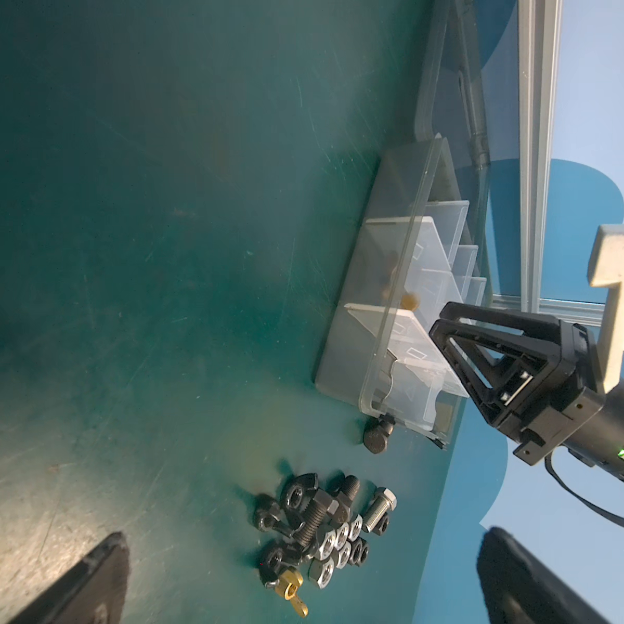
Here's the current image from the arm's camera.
Prompt: left/right distance from the fingertips to the screw at <383, 503>
Response: 8.6cm right.

Prompt: By how much should the gripper move forward to bring its tips level with the screw at <383, 503>?
Response: 20.3cm.

